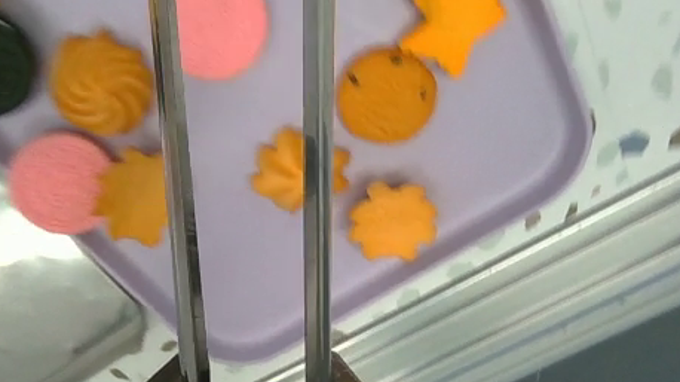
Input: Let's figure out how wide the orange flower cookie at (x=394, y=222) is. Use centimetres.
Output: 3.9 centimetres
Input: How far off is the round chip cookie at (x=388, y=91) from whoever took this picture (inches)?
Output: 9.4 inches
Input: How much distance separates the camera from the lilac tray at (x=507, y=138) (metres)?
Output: 0.266 metres
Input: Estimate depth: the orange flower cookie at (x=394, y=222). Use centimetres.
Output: 26.9 centimetres
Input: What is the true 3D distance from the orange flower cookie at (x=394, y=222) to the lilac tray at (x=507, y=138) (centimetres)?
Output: 6.4 centimetres
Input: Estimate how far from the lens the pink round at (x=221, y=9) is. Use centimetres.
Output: 21.6 centimetres
